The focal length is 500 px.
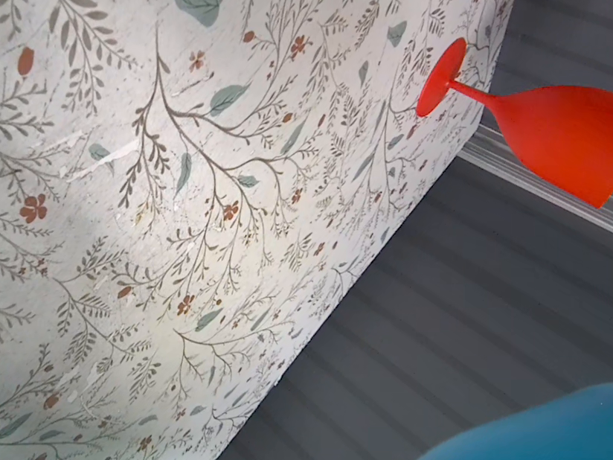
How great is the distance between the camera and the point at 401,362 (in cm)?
78.1

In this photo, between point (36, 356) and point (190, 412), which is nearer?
point (36, 356)

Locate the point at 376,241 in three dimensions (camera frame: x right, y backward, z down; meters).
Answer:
(0.080, -0.714, 0.014)

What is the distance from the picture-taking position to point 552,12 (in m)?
0.67

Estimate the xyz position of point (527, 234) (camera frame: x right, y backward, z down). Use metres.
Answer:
(0.295, -0.844, 0.007)

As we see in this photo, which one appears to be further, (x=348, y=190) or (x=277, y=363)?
(x=277, y=363)

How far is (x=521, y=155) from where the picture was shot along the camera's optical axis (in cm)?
52.5

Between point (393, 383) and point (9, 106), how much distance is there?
691 millimetres

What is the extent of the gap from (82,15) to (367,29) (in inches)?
9.39

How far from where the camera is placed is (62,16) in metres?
0.16

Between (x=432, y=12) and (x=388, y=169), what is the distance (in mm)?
170

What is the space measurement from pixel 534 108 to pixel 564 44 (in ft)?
0.75

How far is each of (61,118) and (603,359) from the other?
2.506ft

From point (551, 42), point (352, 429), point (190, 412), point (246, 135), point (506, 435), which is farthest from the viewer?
point (352, 429)

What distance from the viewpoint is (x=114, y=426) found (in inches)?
14.64

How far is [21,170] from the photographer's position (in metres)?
0.18

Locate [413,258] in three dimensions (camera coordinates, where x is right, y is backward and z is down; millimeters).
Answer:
(146, -842, 41)

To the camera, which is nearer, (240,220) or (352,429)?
(240,220)

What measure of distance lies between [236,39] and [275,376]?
506 millimetres

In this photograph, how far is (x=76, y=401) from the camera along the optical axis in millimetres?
305

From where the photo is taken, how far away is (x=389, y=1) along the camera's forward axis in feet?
1.23

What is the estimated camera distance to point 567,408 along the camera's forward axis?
6.05 inches

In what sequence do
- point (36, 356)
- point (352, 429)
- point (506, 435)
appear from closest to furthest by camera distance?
point (506, 435), point (36, 356), point (352, 429)
